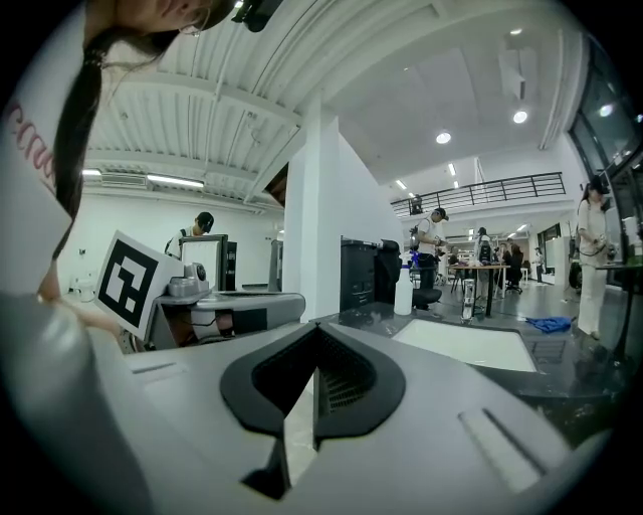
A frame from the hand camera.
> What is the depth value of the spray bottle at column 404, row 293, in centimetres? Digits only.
61.7
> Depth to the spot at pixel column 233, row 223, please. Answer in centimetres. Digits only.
381.1
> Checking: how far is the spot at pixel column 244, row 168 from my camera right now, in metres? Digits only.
2.530
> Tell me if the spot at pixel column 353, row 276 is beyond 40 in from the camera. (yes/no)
Yes.
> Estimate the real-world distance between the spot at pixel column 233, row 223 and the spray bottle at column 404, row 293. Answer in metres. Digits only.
4.377
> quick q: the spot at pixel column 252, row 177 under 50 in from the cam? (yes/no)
No.
